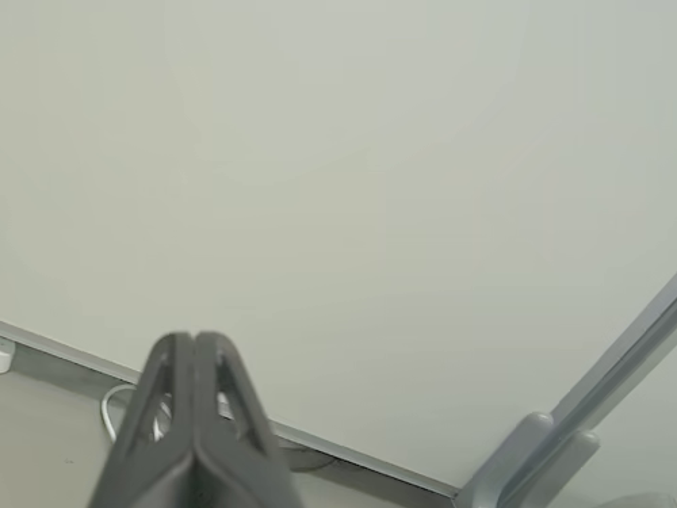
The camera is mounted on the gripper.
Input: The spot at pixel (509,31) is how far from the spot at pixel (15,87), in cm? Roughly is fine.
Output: About 49 cm, straight-line.
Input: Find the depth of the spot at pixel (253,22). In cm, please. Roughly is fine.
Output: About 65 cm.
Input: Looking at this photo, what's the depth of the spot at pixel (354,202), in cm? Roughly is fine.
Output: The camera is 75 cm from the spot at pixel (354,202).
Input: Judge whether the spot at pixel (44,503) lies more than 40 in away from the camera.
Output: No
